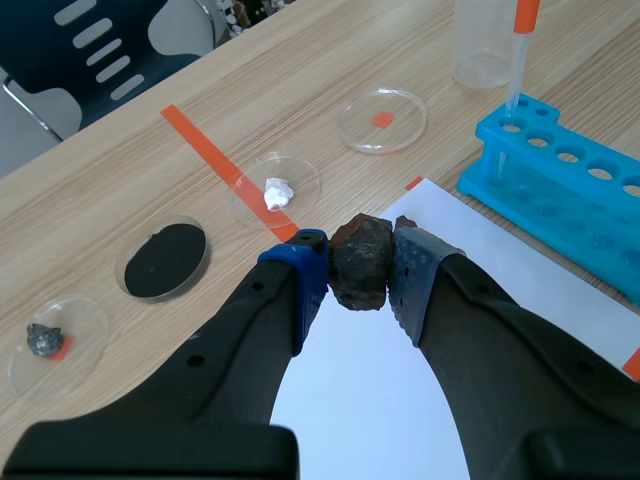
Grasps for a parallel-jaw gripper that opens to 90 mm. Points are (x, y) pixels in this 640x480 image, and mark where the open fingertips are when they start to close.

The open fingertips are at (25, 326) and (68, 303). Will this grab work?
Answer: No

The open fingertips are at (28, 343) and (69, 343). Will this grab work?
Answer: Yes

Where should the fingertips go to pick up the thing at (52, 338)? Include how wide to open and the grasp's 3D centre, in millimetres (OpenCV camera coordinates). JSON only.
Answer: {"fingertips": [[27, 354], [72, 328]], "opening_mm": 41, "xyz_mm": [-234, 81, 333]}

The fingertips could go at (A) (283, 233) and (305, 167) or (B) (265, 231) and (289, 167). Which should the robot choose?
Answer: B

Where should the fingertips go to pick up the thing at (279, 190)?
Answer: [[256, 207], [303, 187]]

